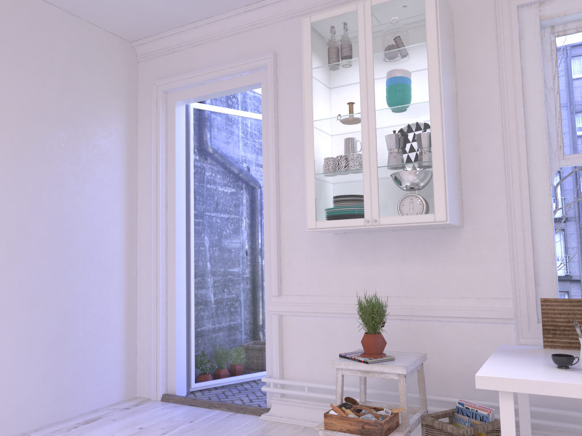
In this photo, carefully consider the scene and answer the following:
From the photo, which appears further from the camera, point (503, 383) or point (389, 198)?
point (389, 198)

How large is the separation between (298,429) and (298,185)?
1586 mm

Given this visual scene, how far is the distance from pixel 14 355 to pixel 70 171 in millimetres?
1300

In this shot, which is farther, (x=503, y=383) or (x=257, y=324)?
(x=257, y=324)

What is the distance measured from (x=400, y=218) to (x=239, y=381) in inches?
96.1

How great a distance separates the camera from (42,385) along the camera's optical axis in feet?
11.0

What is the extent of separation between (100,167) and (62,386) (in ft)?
5.31

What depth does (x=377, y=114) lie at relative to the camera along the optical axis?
280 centimetres

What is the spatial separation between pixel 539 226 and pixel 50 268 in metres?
3.11

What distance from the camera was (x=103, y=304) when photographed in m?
3.84

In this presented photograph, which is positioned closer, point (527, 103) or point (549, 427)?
point (549, 427)

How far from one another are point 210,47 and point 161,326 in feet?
7.28

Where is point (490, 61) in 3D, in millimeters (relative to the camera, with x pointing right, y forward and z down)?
(1151, 2904, -905)

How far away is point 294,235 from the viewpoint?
3.45 metres

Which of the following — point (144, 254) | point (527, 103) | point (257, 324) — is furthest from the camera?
point (257, 324)

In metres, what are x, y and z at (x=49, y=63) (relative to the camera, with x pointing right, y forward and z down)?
(-1.70, 3.56, -1.09)

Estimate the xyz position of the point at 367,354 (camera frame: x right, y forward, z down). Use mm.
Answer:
(398, 2626, 712)

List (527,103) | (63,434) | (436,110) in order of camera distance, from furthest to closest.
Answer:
(63,434) > (527,103) > (436,110)

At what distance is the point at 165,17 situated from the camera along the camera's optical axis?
3831 millimetres

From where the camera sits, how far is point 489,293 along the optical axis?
9.27ft

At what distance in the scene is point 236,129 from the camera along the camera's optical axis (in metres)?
4.57

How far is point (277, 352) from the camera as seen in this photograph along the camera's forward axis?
343 centimetres

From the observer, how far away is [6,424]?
10.3 feet
